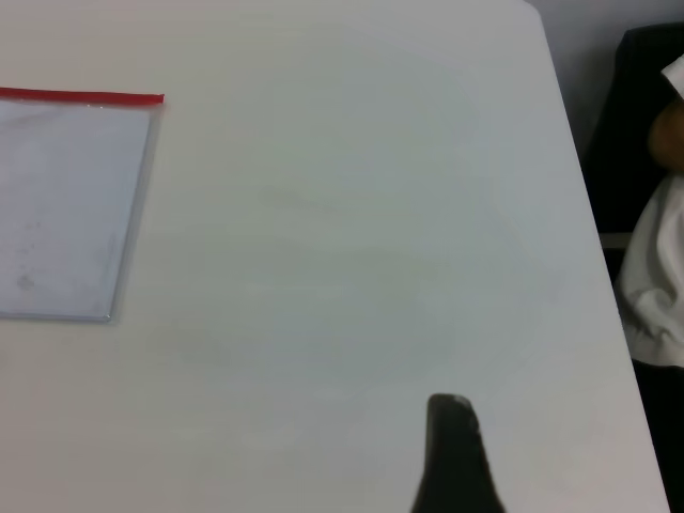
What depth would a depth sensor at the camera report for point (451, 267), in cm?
55.0 centimetres
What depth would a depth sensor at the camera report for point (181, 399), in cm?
47.1 centimetres
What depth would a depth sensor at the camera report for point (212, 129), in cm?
60.7 centimetres
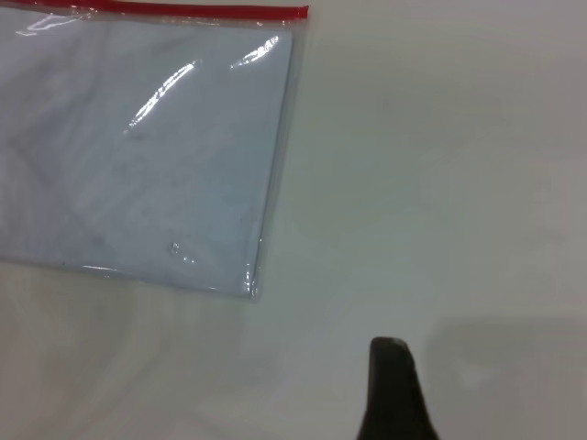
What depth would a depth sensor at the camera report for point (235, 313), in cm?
42.1 centimetres
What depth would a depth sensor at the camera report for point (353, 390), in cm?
39.3 centimetres
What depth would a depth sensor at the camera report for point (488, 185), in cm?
40.2 centimetres
